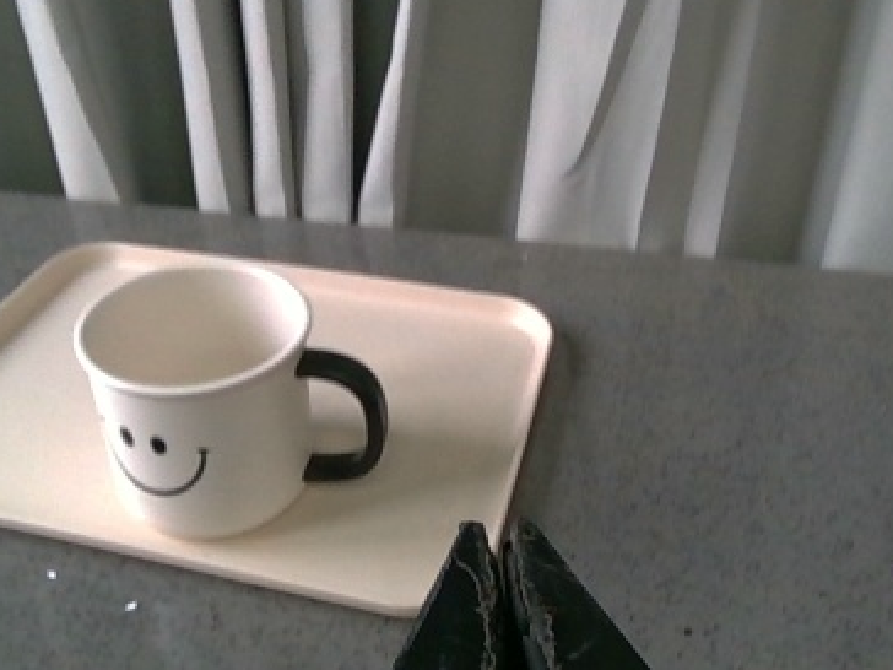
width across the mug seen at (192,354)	10.1 centimeters.
